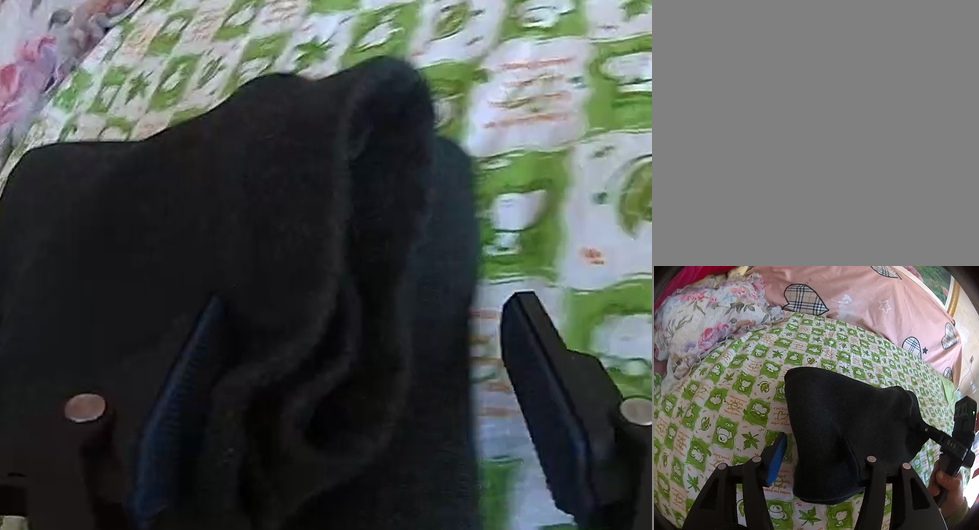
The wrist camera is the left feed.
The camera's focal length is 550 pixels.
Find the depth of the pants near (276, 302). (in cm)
10.7 centimetres
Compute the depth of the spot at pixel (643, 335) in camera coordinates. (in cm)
12.2 centimetres
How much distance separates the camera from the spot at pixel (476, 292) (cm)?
15.4 centimetres
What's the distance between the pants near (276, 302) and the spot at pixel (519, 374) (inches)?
1.9 inches
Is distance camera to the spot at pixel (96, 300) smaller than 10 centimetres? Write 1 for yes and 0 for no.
0
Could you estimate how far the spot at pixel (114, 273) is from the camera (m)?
0.154 metres
